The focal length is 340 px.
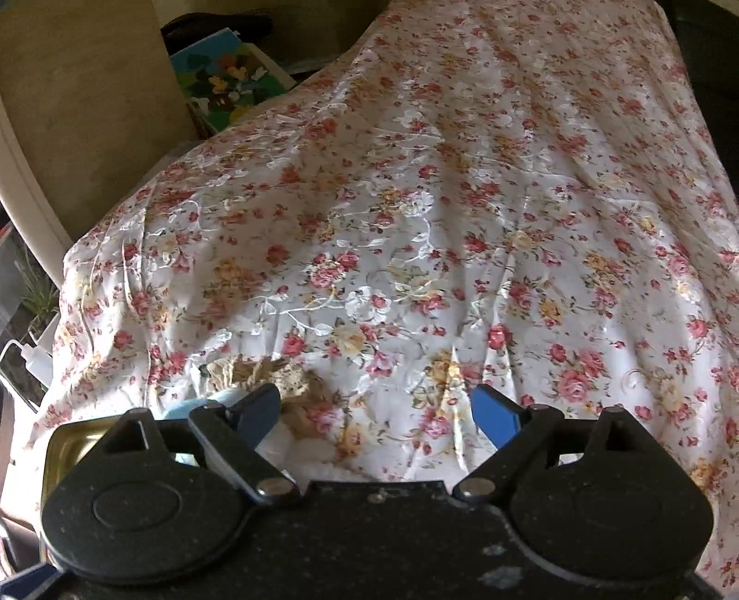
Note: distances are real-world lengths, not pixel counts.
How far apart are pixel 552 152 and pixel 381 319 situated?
1.070ft

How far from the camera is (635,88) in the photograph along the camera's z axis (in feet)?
1.29

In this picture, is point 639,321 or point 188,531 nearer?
point 188,531

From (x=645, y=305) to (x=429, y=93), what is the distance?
1.392ft

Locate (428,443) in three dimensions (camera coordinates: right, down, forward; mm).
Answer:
(35, 99, 231)

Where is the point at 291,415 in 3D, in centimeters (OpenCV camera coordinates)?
(-6.9, 8.8, 25.8)

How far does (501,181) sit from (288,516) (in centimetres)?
41.2

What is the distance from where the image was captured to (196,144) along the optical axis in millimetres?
488

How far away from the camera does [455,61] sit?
0.49 meters

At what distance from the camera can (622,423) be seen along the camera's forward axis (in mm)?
74

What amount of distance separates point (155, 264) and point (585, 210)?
46.7 centimetres

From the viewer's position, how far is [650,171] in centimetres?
35.5

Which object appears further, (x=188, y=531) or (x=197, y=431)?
(x=197, y=431)

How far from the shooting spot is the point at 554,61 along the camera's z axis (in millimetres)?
441

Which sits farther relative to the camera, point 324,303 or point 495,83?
point 495,83

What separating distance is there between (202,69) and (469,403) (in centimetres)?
76.5

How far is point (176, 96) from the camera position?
1.537ft

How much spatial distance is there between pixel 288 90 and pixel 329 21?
0.31 meters

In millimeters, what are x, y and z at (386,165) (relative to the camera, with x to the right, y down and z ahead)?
(10, -180, 421)

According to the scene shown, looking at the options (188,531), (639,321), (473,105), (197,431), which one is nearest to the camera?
(188,531)

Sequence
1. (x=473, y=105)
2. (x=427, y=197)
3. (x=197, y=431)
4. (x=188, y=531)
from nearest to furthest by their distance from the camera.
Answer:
(x=188, y=531), (x=197, y=431), (x=427, y=197), (x=473, y=105)

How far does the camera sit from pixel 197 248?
0.31 meters

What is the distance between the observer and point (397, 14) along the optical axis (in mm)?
507
